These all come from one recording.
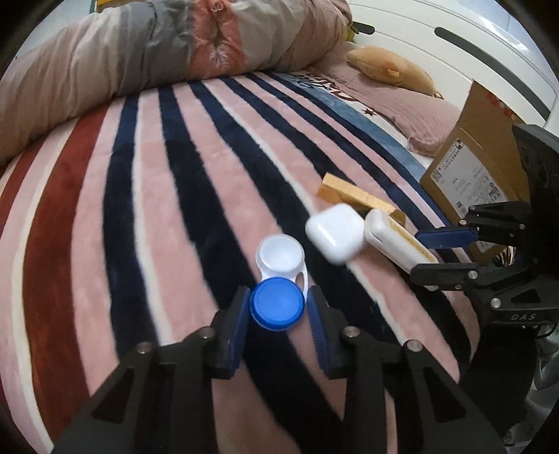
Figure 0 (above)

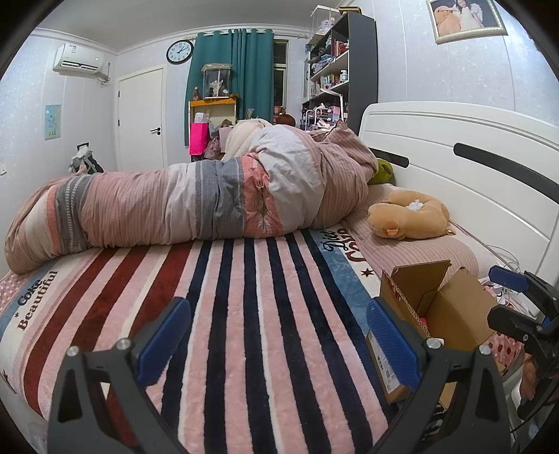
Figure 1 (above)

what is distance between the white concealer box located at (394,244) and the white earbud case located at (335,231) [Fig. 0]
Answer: About 0.045 metres, straight-line.
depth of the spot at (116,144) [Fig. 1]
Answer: The depth is 2.375 metres.
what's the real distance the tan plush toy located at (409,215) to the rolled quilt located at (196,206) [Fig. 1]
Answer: About 0.624 metres, straight-line.
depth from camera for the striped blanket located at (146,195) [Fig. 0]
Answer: That's 0.155 metres.
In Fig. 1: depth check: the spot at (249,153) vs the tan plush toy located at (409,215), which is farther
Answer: The spot at (249,153), it's more distant.
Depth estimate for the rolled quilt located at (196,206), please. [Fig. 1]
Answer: The depth is 0.592 metres.
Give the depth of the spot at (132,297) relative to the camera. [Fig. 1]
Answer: The camera is 0.414 metres from the spot at (132,297).
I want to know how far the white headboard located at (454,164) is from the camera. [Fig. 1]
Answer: I'd say 0.610 metres.
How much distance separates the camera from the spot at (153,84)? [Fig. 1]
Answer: Around 2.096 metres.
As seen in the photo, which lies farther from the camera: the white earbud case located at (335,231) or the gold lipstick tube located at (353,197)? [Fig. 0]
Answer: The farther one is the gold lipstick tube.
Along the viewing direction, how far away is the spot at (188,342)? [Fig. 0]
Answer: Looks like 0.070 metres.
